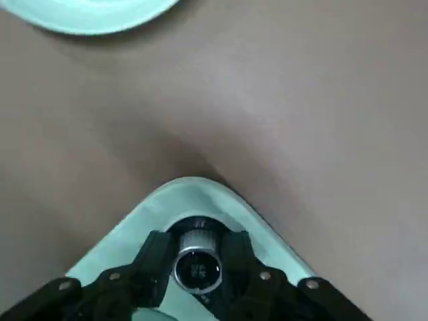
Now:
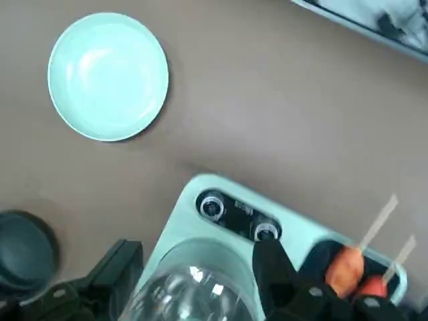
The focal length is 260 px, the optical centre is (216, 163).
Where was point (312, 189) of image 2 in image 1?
[385, 271]
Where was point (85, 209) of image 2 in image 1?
out of view
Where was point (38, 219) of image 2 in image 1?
out of view
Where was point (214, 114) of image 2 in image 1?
[277, 65]
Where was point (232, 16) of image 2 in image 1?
out of view
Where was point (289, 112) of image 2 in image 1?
[413, 123]
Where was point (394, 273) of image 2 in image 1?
out of view
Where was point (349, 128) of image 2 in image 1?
out of view
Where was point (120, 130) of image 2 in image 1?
[74, 15]
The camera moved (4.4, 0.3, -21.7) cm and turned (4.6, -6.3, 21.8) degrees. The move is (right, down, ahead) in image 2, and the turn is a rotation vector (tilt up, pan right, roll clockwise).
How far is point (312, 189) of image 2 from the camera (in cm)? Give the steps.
Match in image 1: (385, 271)
Lens distortion: small
Without the rotation = (385, 271) rotated by (-4.6, 6.3, -21.8) degrees = (471, 221)
Parallax in x = 471 − 312 = 159 px
Pixels from centre = 471 − 216 = 255 px
Depth = (focal length × move right − pixels from centre × move ahead) / parallax = (260 × 4.4 − 255 × (-21.7)) / 159 = (1144 − (-5533.5)) / 159 = 6677.5 / 159 = 42.0 cm
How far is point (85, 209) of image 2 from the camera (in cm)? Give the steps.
Match in image 1: out of view, so can't triangulate
Depth by eye ≈ 45.5 cm
